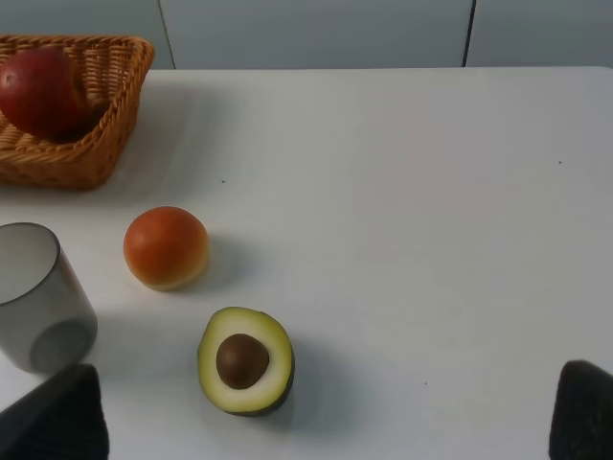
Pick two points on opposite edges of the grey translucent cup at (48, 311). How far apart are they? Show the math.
Physical span ≈ 9.9 cm
Opposite edges: (48, 230), (48, 372)
Apparent span = 372 − 230 = 142 px
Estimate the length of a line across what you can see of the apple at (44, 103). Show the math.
Physical span ≈ 8.2 cm
Opposite edges: (44, 47), (44, 138)
Apparent span = 138 − 47 = 91 px
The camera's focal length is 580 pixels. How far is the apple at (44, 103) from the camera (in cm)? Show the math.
Distance from the camera = focal length × physical span ÷ apparent span = 580 × 8.2 ÷ 91 = 52.3 cm
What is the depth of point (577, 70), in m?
0.646
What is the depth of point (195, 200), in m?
0.520
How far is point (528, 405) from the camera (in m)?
0.385
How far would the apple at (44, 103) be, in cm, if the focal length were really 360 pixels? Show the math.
Distance from the camera = focal length × physical span ÷ apparent span = 360 × 8.2 ÷ 91 = 32.4 cm
